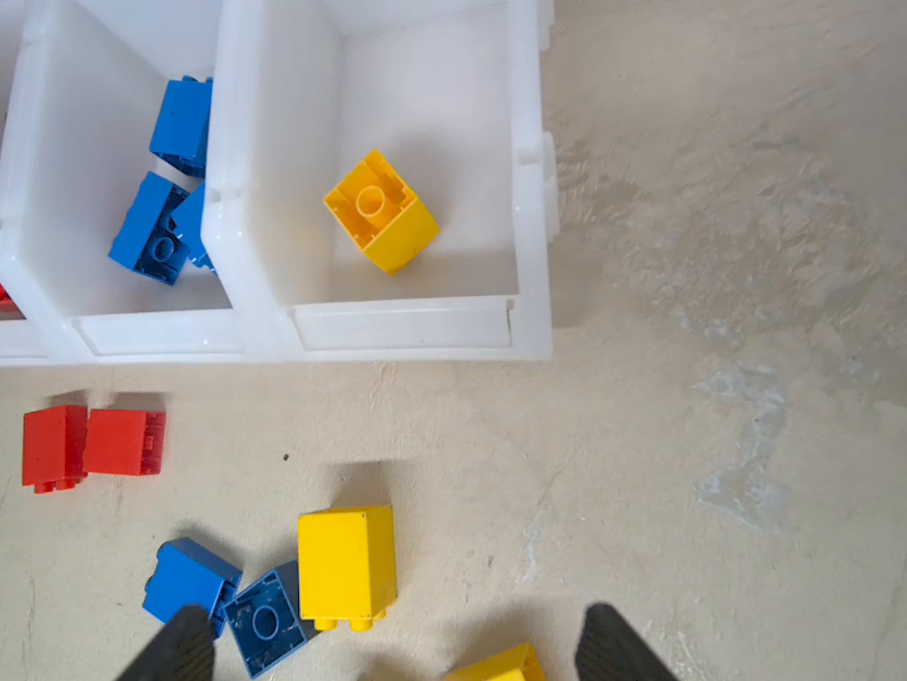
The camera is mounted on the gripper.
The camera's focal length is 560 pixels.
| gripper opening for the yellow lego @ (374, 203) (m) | 0.045 |
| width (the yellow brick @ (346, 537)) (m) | 0.040 |
